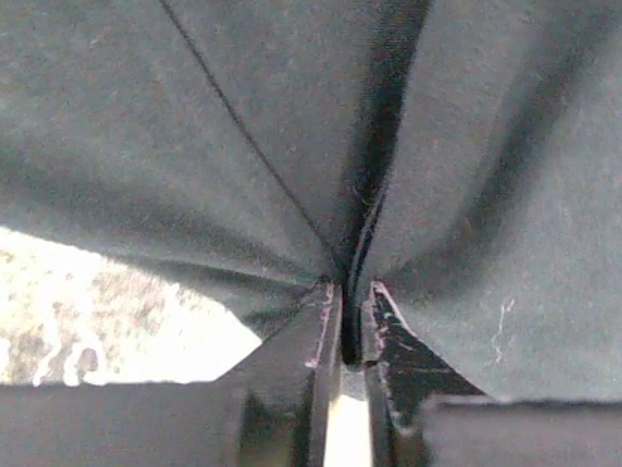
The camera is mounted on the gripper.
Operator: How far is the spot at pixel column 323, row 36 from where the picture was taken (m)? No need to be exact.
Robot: 0.13
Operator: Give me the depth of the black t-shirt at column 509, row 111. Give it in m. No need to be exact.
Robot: 0.14
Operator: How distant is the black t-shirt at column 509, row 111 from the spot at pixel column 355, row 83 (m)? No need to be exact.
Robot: 0.04
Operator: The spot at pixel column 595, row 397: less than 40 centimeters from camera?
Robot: yes
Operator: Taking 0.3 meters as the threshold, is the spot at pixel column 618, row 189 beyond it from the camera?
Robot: no
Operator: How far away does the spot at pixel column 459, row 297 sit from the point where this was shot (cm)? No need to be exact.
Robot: 16
